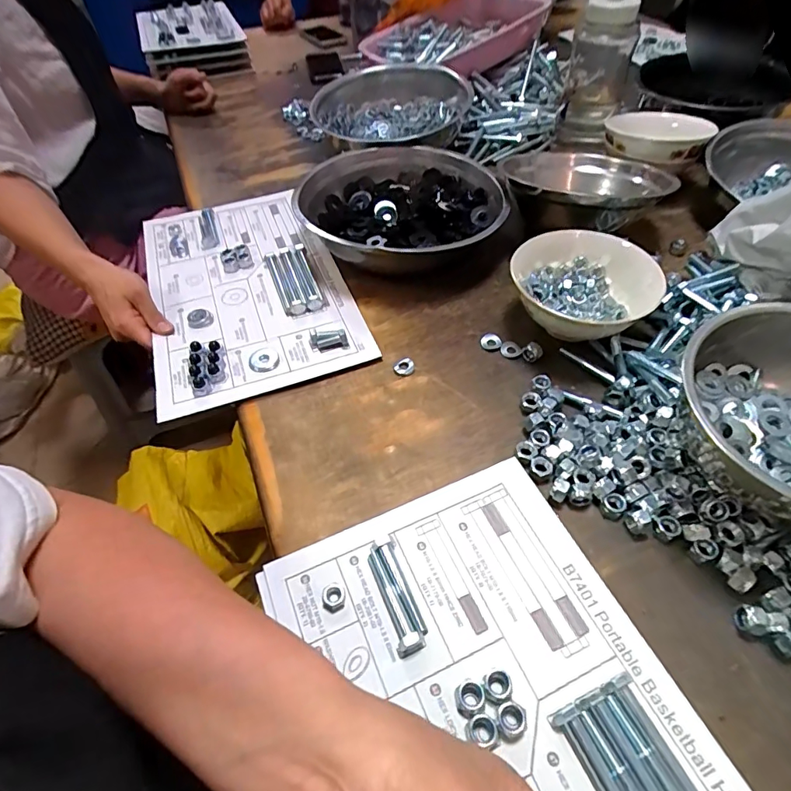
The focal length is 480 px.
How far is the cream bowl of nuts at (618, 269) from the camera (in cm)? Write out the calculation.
Opposite edges: (510, 277), (666, 278)
Actual size ≈ 16.4 cm
Size in pixels = √((666 - 510)² + (278 - 277)²) = 156 px
Depth = focal length × actual size / size in pixels = 480 × 16.4 / 156 = 50.5 cm
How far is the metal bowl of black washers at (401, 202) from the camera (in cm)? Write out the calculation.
Opposite edges: (292, 206), (513, 206)
Actual size ≈ 28.6 cm
Size in pixels = 513 - 292 = 221 px
Depth = focal length × actual size / size in pixels = 480 × 28.6 / 221 = 62.1 cm
